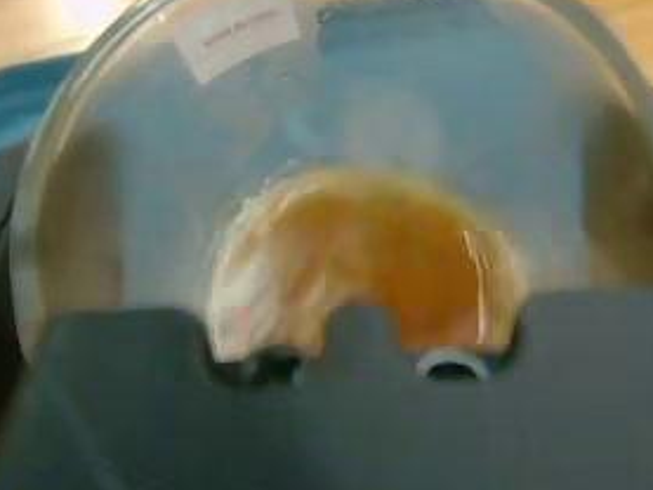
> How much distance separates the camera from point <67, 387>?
2.2 in
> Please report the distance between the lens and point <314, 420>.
2.0 in
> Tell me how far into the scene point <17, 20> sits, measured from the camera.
10.4 in
